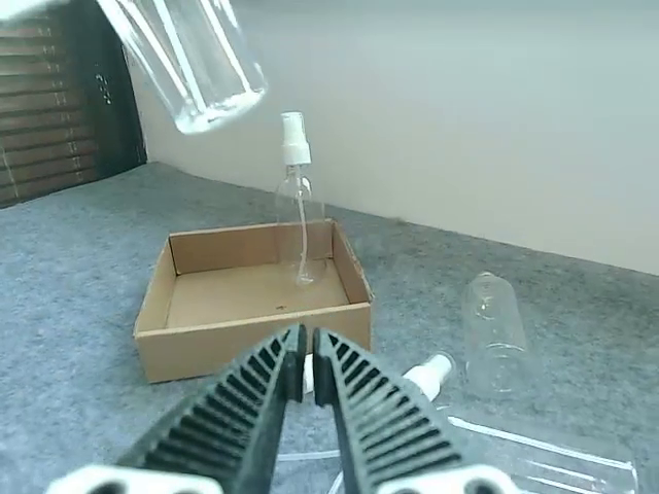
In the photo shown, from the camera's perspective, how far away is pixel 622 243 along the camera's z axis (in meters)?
0.411

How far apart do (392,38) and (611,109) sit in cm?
20.4

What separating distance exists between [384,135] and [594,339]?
0.280 m

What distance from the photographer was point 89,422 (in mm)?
278

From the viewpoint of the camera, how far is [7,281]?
426 mm

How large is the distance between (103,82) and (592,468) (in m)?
0.725

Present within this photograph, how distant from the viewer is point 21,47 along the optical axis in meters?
0.583

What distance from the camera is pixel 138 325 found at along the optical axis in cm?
29.7

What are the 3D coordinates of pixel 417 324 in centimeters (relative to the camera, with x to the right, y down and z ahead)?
(5.8, 5.9, 35.5)

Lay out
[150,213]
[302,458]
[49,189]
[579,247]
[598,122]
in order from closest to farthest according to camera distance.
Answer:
[302,458] < [598,122] < [579,247] < [150,213] < [49,189]

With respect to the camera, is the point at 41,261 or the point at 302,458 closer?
the point at 302,458

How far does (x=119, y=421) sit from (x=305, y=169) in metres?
0.219

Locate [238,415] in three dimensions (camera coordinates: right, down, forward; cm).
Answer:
(-2.1, 3.4, 9.4)

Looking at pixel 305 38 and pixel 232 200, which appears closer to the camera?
pixel 305 38

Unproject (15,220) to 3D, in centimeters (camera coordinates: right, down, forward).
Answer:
(-38.5, -3.2, 55.0)

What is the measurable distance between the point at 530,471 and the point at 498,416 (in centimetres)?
3.8

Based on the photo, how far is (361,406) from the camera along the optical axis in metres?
0.097

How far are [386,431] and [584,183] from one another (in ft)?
1.274

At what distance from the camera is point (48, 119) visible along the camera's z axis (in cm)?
63.2

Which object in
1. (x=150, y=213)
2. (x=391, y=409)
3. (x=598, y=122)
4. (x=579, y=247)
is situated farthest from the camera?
(x=150, y=213)

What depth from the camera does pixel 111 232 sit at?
1.696 ft

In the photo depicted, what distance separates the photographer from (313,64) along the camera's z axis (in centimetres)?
50.6

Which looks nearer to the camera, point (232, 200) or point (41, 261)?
point (41, 261)
